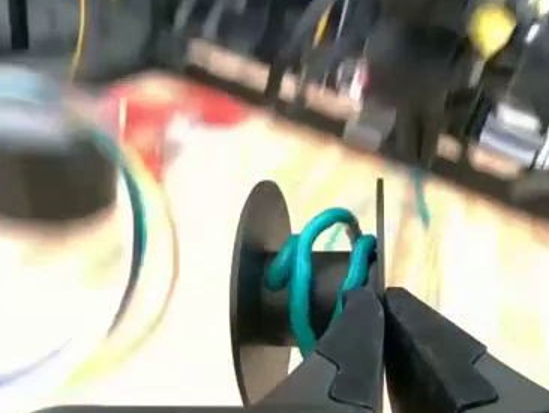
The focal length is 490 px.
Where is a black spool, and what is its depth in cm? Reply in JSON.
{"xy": [42, 173], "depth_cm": 33.5}
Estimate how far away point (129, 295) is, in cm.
32.4
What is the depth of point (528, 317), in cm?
43.8
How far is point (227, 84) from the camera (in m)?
0.675
